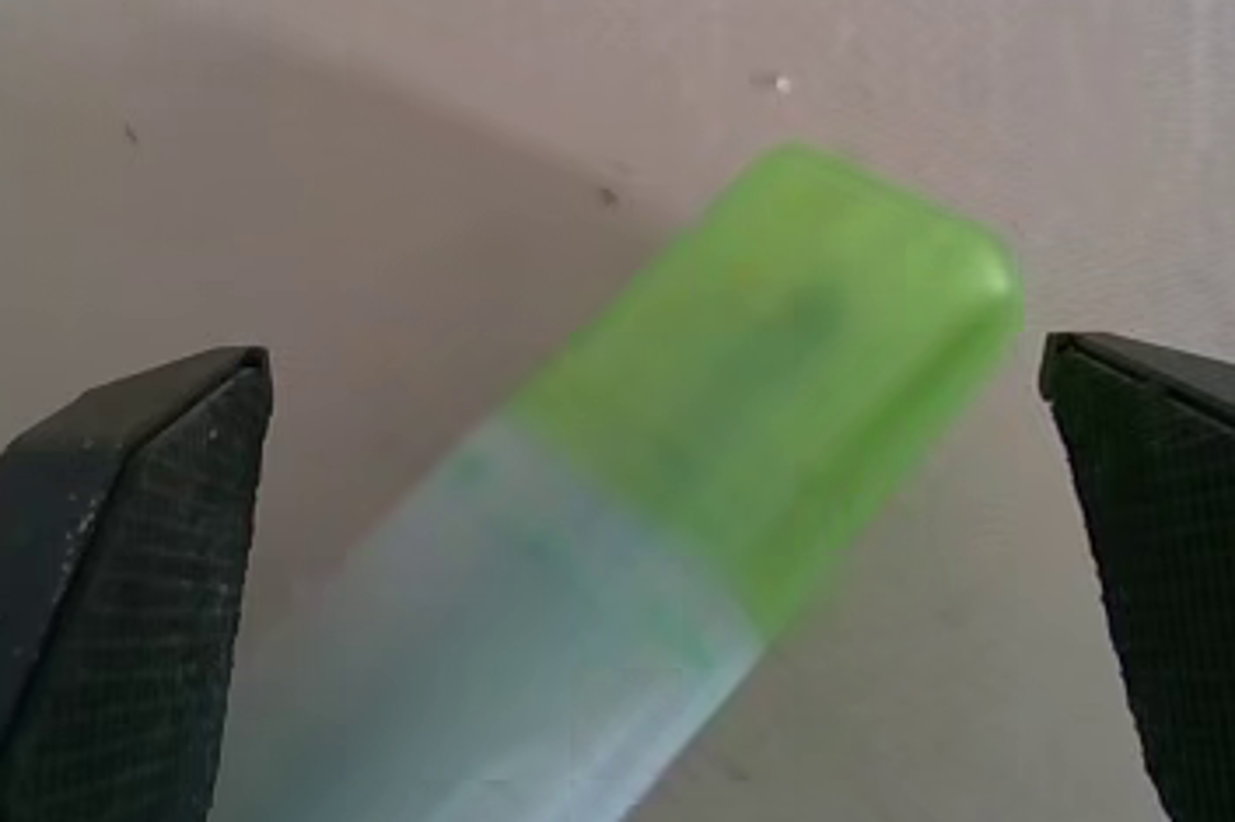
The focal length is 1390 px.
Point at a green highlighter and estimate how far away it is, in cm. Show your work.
Location: (537, 634)
Edge pixels: (388, 521), (671, 761)
Span in pixels = sqrt((671 - 388)**2 + (761 - 521)**2) = 371 px
True span ~ 2.6 cm
Distance = focal length * true span / span in pixels = 1390 * 2.6 / 371 = 9.7 cm
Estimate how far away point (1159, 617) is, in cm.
8.4
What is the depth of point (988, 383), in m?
0.119
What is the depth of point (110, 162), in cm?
12.8
